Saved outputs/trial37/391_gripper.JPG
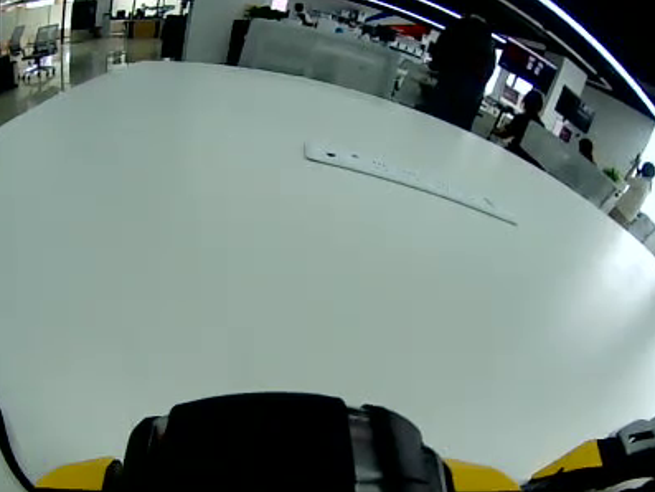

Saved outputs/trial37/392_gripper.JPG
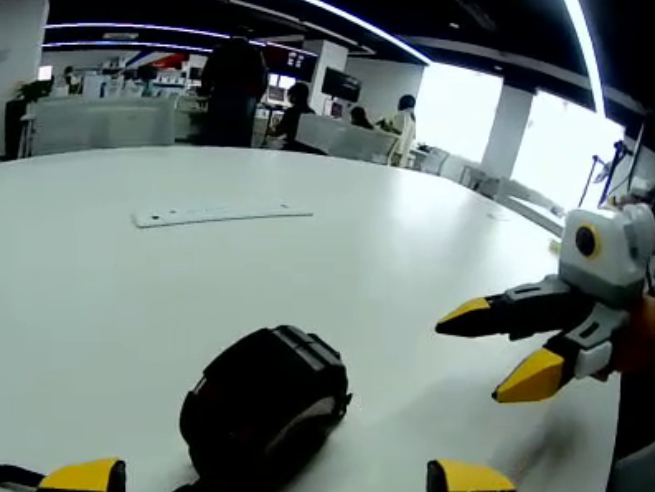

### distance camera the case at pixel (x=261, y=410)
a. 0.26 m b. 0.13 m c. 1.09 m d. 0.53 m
b. 0.13 m

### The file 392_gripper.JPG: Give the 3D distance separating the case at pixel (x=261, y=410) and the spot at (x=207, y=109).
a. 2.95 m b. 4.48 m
a. 2.95 m

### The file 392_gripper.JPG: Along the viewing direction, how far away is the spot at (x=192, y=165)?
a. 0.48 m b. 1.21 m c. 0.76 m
c. 0.76 m

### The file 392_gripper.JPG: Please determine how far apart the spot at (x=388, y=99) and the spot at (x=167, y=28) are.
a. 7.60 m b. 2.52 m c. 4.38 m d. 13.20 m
c. 4.38 m

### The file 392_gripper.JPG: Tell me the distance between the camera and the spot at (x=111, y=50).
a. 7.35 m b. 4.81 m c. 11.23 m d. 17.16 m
b. 4.81 m

